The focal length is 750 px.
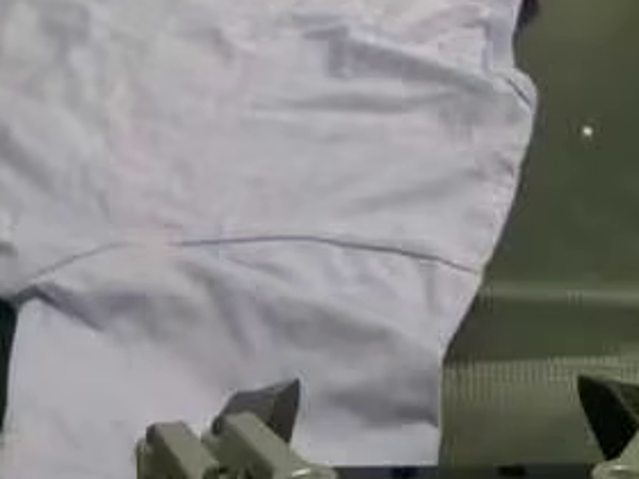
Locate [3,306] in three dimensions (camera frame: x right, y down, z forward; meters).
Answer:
(-0.133, 0.028, 0.337)

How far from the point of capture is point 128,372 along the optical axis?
0.302m

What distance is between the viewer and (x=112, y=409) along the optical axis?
29.2 cm

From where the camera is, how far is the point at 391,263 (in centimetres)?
31.3

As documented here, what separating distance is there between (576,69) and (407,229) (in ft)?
0.468

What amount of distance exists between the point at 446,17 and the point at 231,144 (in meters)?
0.151

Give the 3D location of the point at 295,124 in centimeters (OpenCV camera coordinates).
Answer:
(-1.1, -5.9, 38.6)

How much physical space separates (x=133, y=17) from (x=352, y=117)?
0.175m

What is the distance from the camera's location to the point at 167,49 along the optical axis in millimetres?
447

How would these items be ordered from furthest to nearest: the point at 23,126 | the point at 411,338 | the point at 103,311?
1. the point at 23,126
2. the point at 103,311
3. the point at 411,338

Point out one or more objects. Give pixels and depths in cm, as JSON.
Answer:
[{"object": "T-shirt", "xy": [128, 83], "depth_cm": 42.9}]

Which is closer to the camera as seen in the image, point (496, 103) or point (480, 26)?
point (496, 103)

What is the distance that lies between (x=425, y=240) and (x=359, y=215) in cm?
3.4

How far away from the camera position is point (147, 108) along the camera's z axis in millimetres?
413

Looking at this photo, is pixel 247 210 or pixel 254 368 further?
pixel 247 210

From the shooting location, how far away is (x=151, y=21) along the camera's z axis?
46.9cm

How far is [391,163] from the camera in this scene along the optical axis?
356mm

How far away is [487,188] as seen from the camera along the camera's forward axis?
33.9 centimetres
